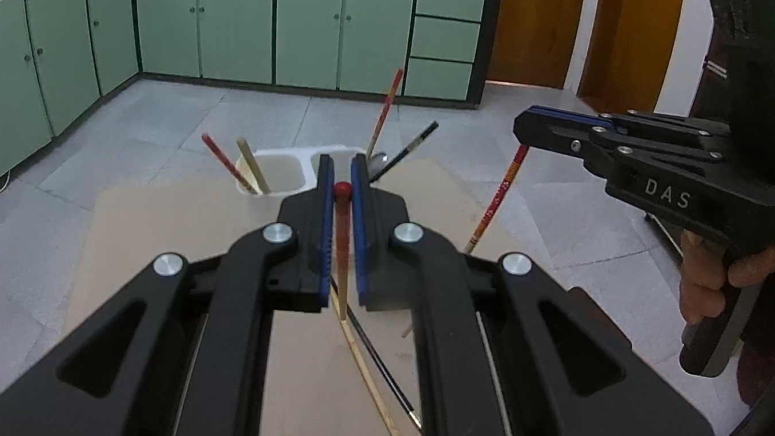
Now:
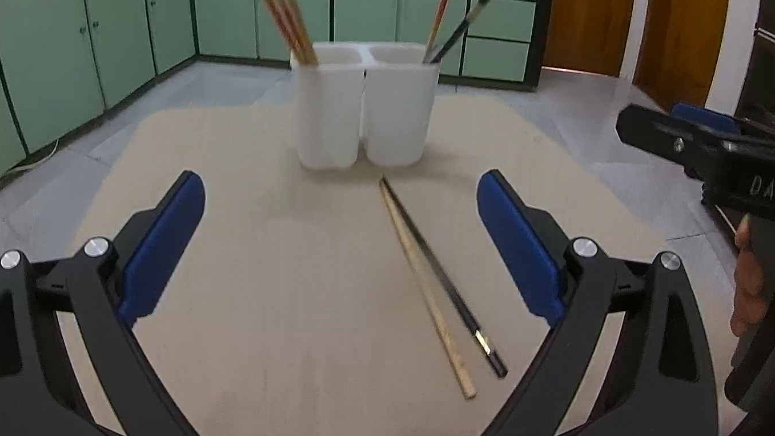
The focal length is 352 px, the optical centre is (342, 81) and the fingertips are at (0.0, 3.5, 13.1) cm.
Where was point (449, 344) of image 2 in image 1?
[388, 423]
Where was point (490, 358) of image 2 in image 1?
[421, 429]
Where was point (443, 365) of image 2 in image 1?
out of view
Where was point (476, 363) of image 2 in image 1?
[411, 435]
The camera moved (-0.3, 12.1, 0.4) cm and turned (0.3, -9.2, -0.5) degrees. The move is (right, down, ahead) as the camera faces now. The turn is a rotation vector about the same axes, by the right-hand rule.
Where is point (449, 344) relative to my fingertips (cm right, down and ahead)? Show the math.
Match in image 1: (388, 423)
Lens distortion: too large to triangulate
Depth by eye ≈ 17.5 cm
Right of the camera ≈ 7.0 cm
Down from the camera ≈ 17.3 cm
From the fingertips = (right, down, depth) - fingertips = (7.0, 17.3, 17.5) - (0.0, 3.5, 13.1) = (7.0, 13.8, 4.4) cm
Would the fingertips close on that exact spot? no
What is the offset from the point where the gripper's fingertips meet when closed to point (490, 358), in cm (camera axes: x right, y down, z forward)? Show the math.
Match in image 1: (421, 429)
Lens distortion: too large to triangulate
Depth by eye ≈ 16.0 cm
Right of the camera ≈ 9.7 cm
Down from the camera ≈ 18.0 cm
From the fingertips = (right, down, depth) - fingertips = (9.7, 18.0, 16.0) - (0.0, 3.5, 13.1) = (9.7, 14.5, 2.9) cm
Would the fingertips close on that exact spot? no
